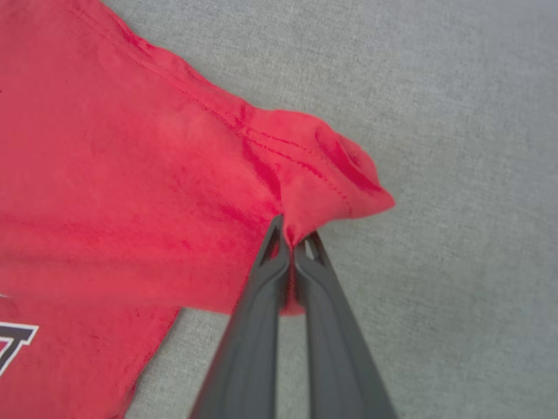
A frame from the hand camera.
Operator: Estimate the camera's range to the surface at [42, 238].
Robot: 15.5 centimetres
Operator: What is the direct line distance between the surface at [105, 187] and the surface at [439, 282]?
Robot: 19.3 centimetres
Operator: Determine whether the surface at [439, 282] is located at a distance greater than 33 centimetres from the camera.
Robot: no
Operator: Checking: how far is the surface at [105, 97] from my camera right now?
Robot: 16.6 centimetres
Operator: The surface at [65, 372] is how far from the camera?
Robot: 14.8 centimetres
Operator: What distance separates the surface at [105, 97] from the surface at [481, 298]?
Robot: 24.5 centimetres
Operator: Along the viewing direction, how far away is the surface at [410, 129]?
Robot: 16.5 centimetres
